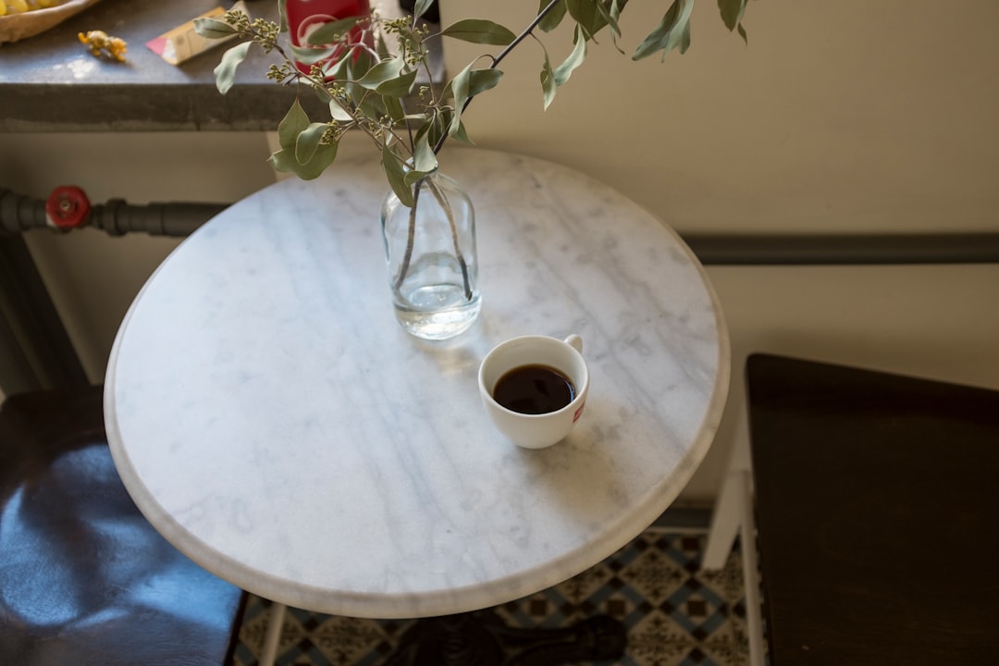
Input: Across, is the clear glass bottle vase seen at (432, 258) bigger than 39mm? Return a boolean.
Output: True
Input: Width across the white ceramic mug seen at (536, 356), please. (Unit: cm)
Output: About 8.9cm.
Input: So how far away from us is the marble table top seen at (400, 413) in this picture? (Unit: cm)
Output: About 109.2cm.
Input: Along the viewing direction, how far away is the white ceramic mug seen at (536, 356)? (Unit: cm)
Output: About 108.2cm.
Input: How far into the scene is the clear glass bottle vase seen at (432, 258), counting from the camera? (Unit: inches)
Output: About 47.2in.
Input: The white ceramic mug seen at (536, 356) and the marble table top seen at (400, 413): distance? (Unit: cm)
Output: About 12.5cm.
